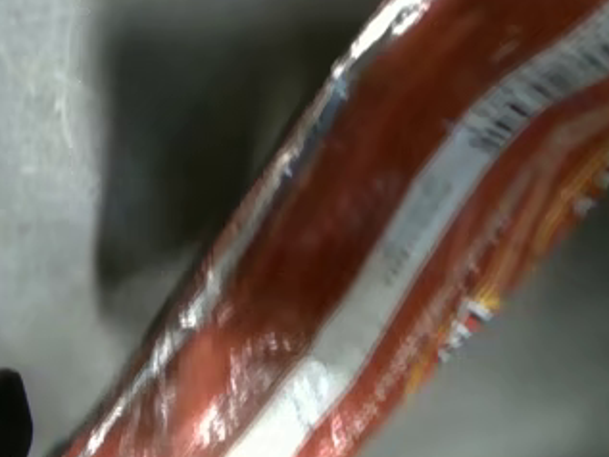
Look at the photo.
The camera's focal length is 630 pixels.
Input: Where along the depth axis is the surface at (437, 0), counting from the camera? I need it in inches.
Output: 4 inches
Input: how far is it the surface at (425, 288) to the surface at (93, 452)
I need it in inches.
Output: 3 inches
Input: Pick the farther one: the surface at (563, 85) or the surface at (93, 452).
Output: The surface at (93, 452)
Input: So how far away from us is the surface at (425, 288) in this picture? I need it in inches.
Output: 4 inches
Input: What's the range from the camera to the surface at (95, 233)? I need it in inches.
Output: 5 inches
